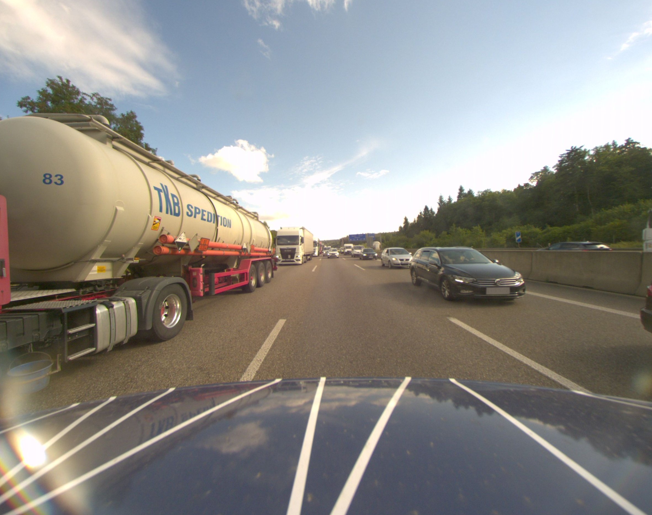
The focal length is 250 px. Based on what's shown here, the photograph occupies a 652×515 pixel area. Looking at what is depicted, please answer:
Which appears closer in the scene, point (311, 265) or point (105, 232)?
point (105, 232)

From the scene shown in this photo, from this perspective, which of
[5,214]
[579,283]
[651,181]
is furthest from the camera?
[651,181]

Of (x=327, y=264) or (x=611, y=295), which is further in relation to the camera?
(x=327, y=264)

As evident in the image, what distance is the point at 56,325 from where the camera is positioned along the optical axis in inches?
106

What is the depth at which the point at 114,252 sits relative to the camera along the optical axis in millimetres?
3800

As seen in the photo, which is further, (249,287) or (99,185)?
(249,287)

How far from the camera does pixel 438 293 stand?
8435mm

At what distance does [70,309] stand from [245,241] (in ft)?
19.0

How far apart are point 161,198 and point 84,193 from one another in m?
1.48

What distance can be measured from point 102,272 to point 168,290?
1.07 meters

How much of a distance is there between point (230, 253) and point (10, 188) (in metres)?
4.60

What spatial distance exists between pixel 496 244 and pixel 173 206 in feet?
171

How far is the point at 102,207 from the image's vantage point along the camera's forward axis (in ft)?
11.0

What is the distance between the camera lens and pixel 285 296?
8997 mm

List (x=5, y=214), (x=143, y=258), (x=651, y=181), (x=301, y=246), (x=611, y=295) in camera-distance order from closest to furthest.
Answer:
(x=5, y=214) → (x=143, y=258) → (x=611, y=295) → (x=301, y=246) → (x=651, y=181)

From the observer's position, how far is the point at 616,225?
33.3 metres

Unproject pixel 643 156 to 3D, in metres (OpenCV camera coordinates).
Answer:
(79.46, -25.38, 63.45)

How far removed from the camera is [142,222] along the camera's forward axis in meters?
4.13

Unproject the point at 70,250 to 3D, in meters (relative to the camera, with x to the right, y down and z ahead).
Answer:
(-3.31, -0.09, 3.21)

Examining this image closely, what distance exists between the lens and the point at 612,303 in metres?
6.65

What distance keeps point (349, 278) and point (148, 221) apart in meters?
10.4

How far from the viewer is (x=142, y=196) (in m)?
4.12

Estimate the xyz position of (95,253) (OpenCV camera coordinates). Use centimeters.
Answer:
(-323, -5, 348)
